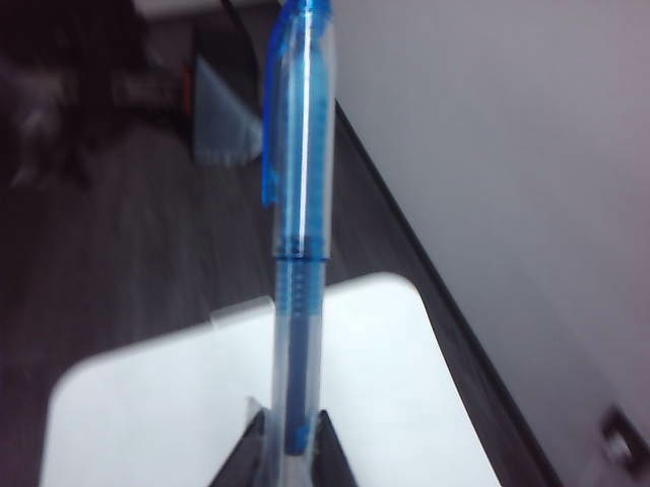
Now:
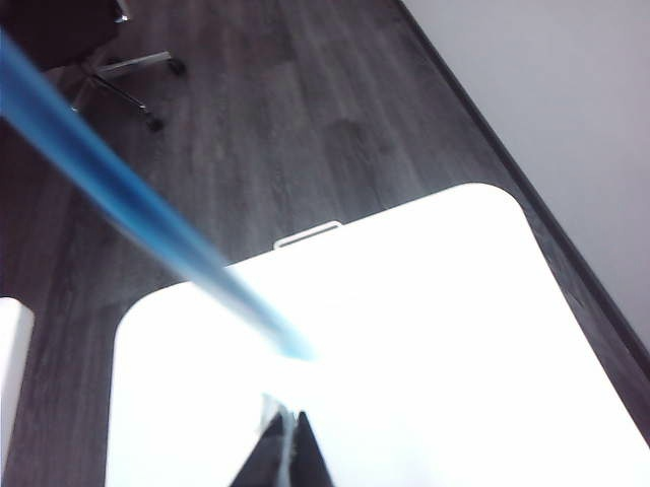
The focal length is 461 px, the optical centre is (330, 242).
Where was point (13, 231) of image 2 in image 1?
out of view
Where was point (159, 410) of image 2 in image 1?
[90, 478]
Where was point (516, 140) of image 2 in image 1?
[426, 232]
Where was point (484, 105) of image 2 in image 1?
[401, 198]
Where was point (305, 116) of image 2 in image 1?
[238, 189]
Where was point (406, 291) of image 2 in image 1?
[327, 369]
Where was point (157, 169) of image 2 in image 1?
[81, 228]
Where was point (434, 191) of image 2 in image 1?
[354, 270]
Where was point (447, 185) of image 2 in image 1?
[366, 266]
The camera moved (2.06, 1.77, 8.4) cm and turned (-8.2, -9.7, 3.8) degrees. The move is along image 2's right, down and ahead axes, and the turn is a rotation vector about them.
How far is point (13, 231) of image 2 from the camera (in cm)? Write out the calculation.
Match in image 1: out of view, so can't triangulate
Depth ≈ 174.6 cm
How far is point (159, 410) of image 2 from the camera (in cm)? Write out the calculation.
Match in image 1: (90, 478)
Lens distortion: small
With the camera's turn undone = (90, 478) rotated by (8.2, 9.7, -3.8) degrees = (204, 399)
Disparity in x = 204 - 159 = 45 px
Pixels from centre = 204 - 330 = -126 px
Depth = (focal length · move right - pixels from centre · move ahead) / disparity = (461 · 2.06 - (-126) · 8.4) / 45 = (949.66 - (-1058.4)) / 45 = 2008.06 / 45 = 44.6 cm
